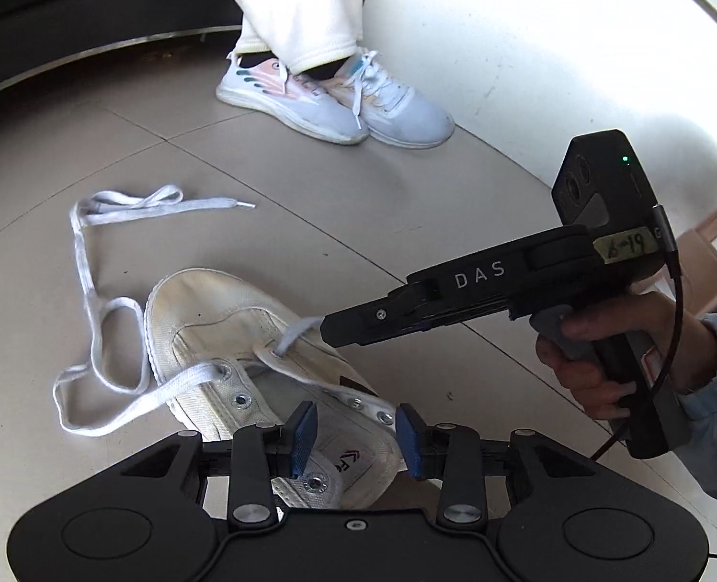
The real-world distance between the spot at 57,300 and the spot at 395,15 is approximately 94 centimeters.
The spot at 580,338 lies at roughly 15 centimeters from the camera.
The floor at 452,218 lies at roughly 46 centimeters from the camera.
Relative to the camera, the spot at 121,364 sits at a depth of 19 centimeters.
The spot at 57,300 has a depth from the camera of 19 centimeters.
